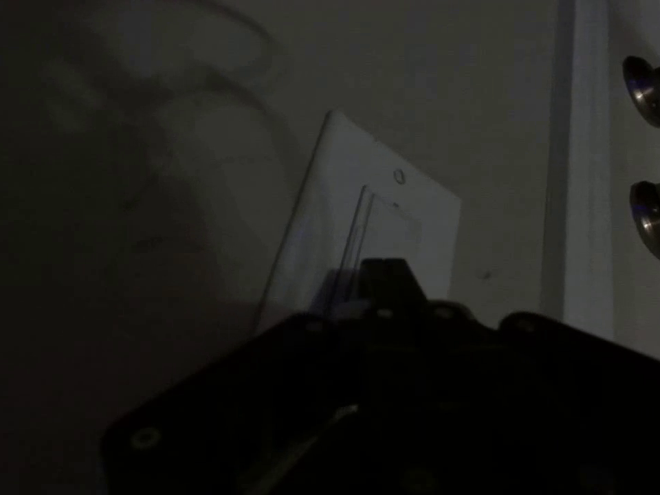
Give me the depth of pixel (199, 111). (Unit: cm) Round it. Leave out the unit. 19
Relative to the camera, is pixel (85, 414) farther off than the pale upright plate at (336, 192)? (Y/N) N
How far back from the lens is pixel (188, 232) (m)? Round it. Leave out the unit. 0.18
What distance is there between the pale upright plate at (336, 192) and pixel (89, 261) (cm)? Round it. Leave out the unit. 10
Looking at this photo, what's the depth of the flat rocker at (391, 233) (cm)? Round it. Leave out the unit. 23
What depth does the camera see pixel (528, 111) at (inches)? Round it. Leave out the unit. 13
